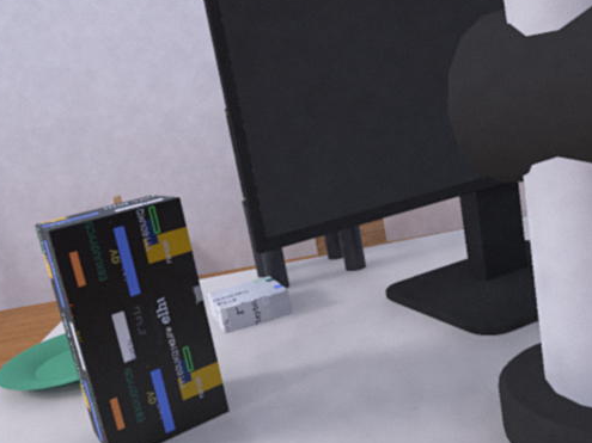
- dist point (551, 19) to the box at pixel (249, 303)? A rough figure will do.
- 42cm
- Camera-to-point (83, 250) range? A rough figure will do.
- It's roughly 37cm from the lens.
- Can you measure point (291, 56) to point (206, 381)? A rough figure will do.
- Approximately 27cm.
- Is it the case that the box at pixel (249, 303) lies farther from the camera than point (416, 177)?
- yes
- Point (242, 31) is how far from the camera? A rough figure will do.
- I'd estimate 45cm.
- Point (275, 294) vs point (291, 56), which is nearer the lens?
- The nearer one is point (291, 56).
